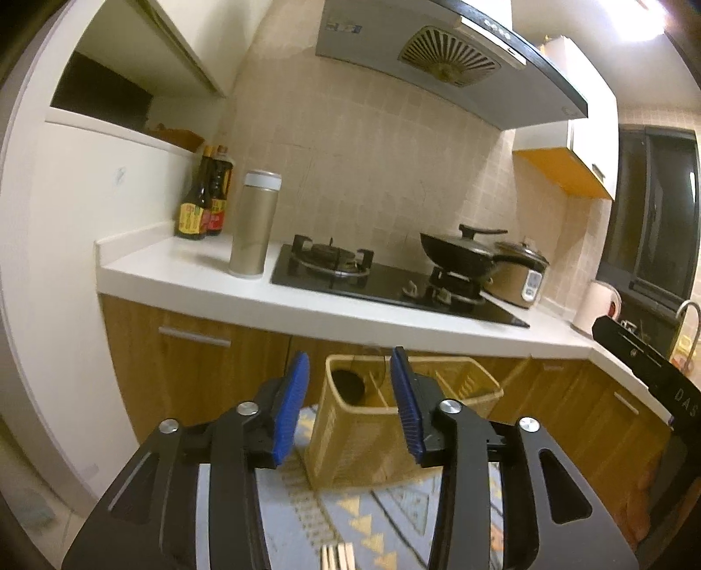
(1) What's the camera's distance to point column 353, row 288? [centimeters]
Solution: 59.0 centimetres.
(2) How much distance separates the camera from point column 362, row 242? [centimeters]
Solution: 102.0 centimetres.
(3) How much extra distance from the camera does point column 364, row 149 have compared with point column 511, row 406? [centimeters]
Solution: 21.5 centimetres.
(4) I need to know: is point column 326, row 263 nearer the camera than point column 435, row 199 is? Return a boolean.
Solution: True
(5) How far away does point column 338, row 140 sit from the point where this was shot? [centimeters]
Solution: 87.5 centimetres.
